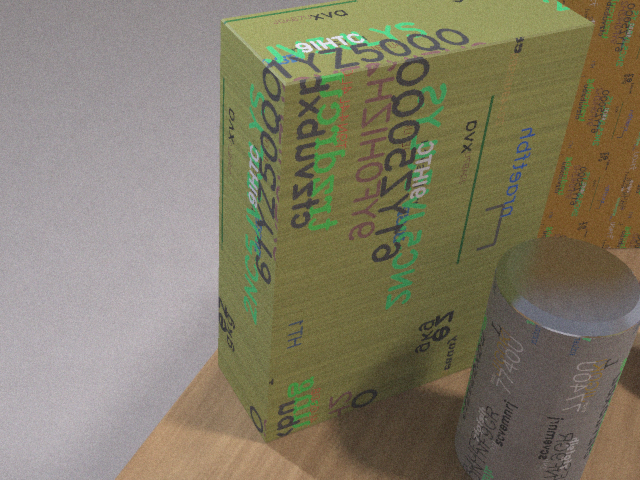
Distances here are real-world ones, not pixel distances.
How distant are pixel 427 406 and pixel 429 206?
13.0 centimetres

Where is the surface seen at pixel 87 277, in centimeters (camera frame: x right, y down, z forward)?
(-41.4, 6.7, 166.5)

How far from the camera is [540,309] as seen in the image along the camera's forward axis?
1.284 feet

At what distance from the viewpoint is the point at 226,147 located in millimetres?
423

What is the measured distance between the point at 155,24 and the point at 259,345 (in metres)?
2.161

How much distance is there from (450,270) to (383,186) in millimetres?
81

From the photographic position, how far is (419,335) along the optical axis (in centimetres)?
48.9

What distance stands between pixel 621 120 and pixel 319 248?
0.251m

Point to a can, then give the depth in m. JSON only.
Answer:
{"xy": [546, 360], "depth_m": 0.398}

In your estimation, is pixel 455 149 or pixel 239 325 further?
pixel 239 325

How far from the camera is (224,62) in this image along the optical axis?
40.0cm

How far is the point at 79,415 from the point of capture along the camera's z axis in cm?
141.6

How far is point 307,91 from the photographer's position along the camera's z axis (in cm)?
35.8

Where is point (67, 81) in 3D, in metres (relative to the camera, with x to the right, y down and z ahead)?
(-0.597, -0.375, 2.207)

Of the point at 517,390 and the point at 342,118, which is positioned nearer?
the point at 342,118

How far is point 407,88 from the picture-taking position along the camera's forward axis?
38.3 centimetres

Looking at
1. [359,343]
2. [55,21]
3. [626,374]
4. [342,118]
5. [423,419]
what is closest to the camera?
[342,118]

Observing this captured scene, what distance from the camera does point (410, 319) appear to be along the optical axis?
0.477m
